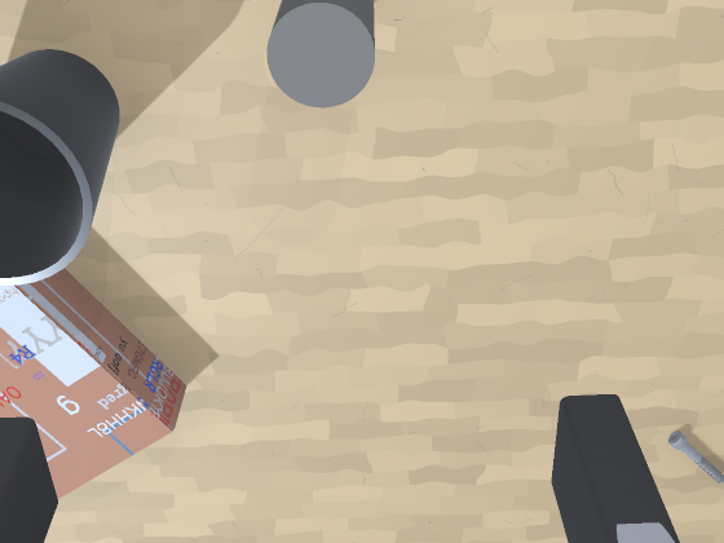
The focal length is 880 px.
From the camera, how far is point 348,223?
371mm

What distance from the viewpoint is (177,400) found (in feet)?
1.329

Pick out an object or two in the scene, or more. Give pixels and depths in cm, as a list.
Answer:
- cup (5, 170): 33.4 cm
- cylinder (325, 29): 24.7 cm
- bolt (694, 455): 43.0 cm

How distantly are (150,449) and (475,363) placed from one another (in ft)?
0.545

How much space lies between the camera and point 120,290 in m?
0.389

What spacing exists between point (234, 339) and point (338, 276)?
0.059 meters

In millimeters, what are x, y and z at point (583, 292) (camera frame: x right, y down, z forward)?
(98, 9, 388)

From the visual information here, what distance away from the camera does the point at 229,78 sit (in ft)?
1.107

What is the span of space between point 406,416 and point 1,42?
24.3cm

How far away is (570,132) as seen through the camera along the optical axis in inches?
13.72

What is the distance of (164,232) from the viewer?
1.226 feet

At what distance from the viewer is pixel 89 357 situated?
370mm

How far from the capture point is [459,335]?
1.316 ft

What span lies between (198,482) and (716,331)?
26.2 centimetres

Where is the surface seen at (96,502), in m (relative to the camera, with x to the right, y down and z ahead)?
(-0.137, 0.119, 0.458)
